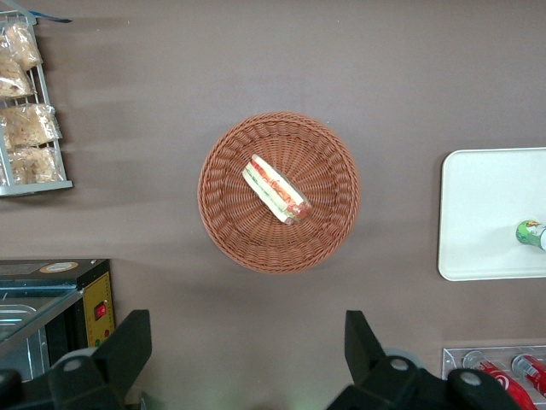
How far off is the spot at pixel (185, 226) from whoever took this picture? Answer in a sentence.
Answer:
The spot at pixel (185, 226) sits 63.3 centimeters from the camera.
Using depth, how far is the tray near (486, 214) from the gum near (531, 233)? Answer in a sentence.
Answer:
From the tray near (486, 214) to the gum near (531, 233) it is 7.9 centimeters.
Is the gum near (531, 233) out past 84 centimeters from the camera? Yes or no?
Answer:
No
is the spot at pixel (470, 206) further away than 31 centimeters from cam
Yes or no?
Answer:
Yes
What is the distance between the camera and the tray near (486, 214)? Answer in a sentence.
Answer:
Judging by eye, the tray near (486, 214) is 63.3 centimeters from the camera.
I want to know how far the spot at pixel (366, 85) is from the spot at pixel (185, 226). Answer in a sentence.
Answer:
Between the spot at pixel (366, 85) and the spot at pixel (185, 226), the distance is 42.4 centimeters.
